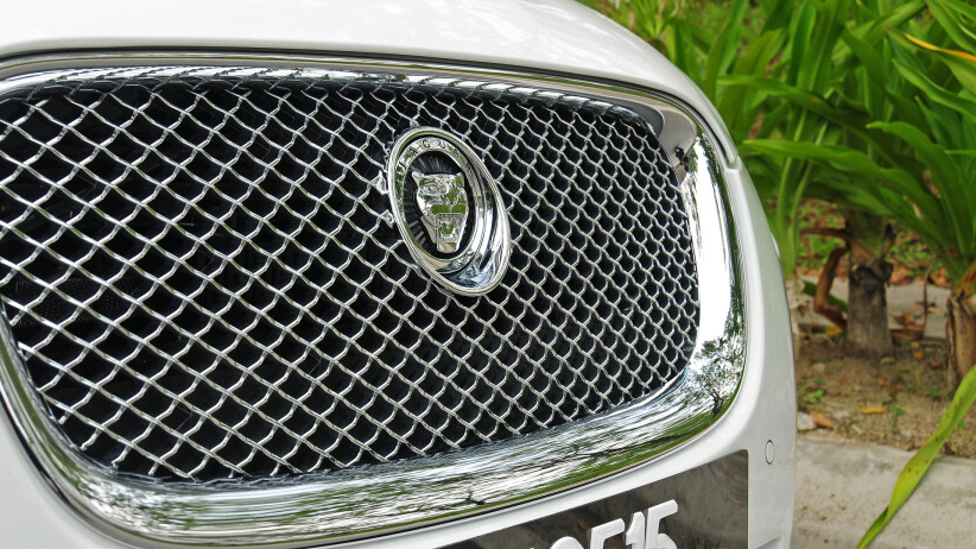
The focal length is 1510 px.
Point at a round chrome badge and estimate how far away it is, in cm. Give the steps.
Pixel: (448, 210)
Endpoints: (411, 131), (485, 291)
Apparent size = sqrt((485 - 411)^2 + (291 - 131)^2) = 176 px
Physical size ≈ 12.2 cm
Distance = focal length * physical size / apparent size = 1510 * 12.2 / 176 = 104.7 cm
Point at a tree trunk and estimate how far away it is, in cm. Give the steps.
Pixel: (868, 286)
Endpoints: (868, 215), (868, 355)
Apparent size = 355 - 215 = 140 px
Physical size ≈ 20.1 cm
Distance = focal length * physical size / apparent size = 1510 * 20.1 / 140 = 216.8 cm
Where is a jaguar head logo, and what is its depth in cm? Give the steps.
Pixel: (442, 208)
Endpoints: (436, 174), (450, 253)
Apparent size = sqrt((450 - 436)^2 + (253 - 174)^2) = 80 px
Physical size ≈ 5.6 cm
Distance = focal length * physical size / apparent size = 1510 * 5.6 / 80 = 105.7 cm
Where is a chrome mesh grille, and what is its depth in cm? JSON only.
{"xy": [305, 264], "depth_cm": 98.8}
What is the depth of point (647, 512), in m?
1.09
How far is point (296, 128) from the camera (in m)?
1.01
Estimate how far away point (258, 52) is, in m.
0.98
